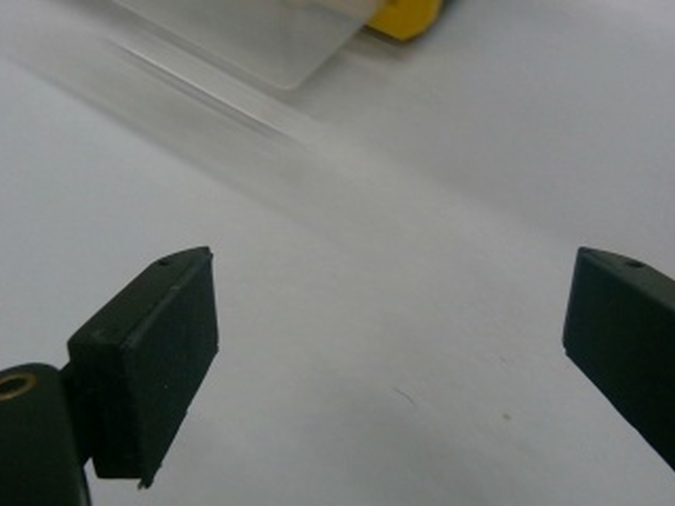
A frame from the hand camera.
Work out how far the spot at pixel (287, 424) is from the camera's viewpoint. Report lengths in inches. Number only.
5.9

i need the depth for the spot at pixel (640, 329)
Report lengths in inches. Number only.
3.1

camera to the spot at pixel (494, 397) distance pls
Report lengths in inches. Number only.
6.2

What's farther from the viewpoint: the spot at pixel (614, 308) or the spot at pixel (245, 203)?
spot at pixel (245, 203)

Between the spot at pixel (532, 131) and the spot at pixel (631, 36), which is further from where the shot was taken?
spot at pixel (631, 36)

